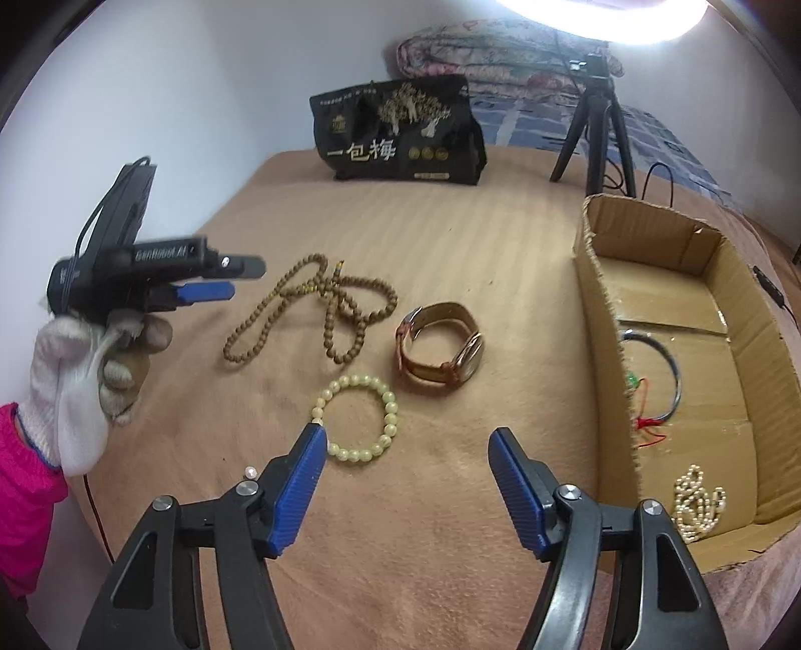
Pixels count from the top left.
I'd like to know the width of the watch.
About 56 millimetres
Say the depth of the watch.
About 184 millimetres
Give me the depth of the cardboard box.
About 209 millimetres
